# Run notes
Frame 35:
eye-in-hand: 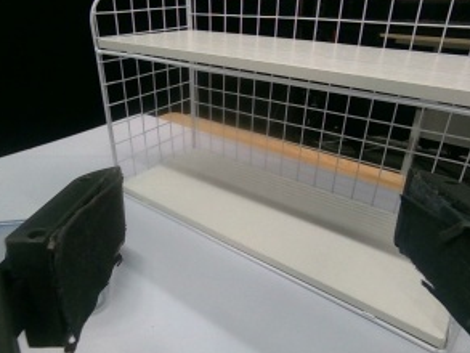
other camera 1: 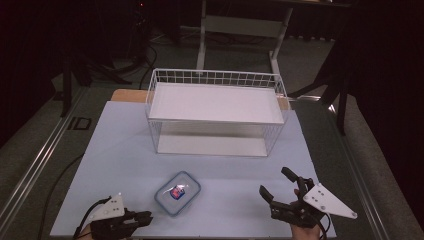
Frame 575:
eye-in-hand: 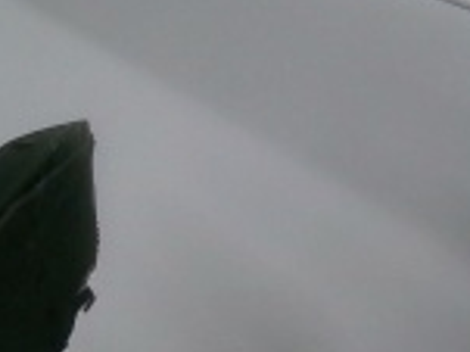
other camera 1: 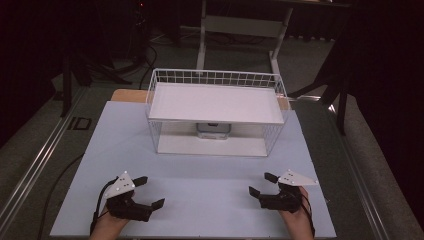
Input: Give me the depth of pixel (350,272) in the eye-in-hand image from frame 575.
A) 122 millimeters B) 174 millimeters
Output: B
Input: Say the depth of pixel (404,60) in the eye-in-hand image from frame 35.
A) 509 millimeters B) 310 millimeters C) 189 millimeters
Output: B
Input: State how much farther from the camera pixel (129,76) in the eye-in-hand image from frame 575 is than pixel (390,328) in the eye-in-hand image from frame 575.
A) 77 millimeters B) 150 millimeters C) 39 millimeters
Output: A
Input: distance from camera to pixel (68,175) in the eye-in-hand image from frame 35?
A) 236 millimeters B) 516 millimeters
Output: B
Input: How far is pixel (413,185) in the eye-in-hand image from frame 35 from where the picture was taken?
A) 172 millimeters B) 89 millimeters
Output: B
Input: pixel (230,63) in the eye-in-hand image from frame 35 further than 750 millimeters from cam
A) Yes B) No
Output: B
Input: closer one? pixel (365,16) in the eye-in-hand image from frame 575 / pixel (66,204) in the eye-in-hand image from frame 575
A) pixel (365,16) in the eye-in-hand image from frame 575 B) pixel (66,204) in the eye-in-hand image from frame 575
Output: B
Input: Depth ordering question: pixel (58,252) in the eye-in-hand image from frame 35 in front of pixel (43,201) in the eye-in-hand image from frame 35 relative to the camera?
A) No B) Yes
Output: B
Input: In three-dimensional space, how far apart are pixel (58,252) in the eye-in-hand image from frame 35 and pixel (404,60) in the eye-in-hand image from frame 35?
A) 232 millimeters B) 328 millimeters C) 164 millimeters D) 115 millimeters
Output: B
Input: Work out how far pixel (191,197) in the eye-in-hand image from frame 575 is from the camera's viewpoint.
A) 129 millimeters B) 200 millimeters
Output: B
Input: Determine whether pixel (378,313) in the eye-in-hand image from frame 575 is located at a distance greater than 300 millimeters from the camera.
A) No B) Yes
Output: A
